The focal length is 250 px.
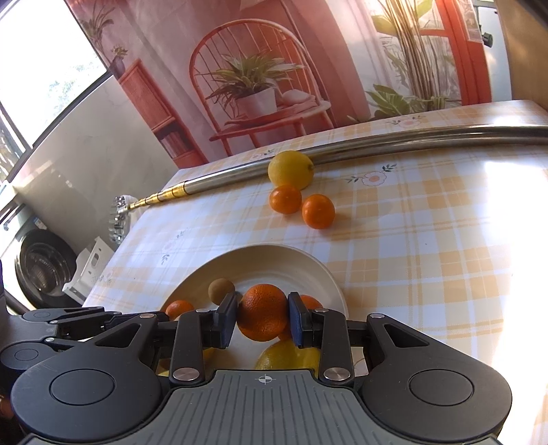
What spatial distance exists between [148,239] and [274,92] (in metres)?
0.562

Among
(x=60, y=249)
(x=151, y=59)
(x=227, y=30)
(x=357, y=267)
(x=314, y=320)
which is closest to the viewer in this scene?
(x=314, y=320)

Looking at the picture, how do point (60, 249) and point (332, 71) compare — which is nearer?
point (332, 71)

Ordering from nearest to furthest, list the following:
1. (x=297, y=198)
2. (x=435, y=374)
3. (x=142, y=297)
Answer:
(x=435, y=374) → (x=297, y=198) → (x=142, y=297)

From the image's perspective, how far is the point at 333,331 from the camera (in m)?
0.080

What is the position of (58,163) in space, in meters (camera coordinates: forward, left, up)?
(1.041, 1.128, 0.418)

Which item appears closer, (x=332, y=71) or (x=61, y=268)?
(x=332, y=71)

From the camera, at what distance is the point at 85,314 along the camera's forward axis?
0.180 m

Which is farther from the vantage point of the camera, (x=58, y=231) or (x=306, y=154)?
(x=58, y=231)

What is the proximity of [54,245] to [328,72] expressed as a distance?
1.557 m

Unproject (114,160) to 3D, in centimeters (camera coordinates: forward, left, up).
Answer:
(118.3, 79.9, 42.6)

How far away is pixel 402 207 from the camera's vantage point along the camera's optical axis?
236 millimetres

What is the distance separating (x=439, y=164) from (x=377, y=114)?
1.564 ft

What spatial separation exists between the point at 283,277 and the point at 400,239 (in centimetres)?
11.7

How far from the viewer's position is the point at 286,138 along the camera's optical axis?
2.635 ft

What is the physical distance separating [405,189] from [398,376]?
0.249m

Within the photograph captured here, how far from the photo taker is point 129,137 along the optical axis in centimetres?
114.7

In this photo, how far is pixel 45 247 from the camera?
1.079 m

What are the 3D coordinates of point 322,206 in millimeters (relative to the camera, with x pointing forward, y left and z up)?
(253, -60, 33)

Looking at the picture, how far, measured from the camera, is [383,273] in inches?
7.89

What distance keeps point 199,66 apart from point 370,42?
1.723 ft

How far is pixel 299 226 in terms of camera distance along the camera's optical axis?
0.290 metres

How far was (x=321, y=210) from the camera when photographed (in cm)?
25.3
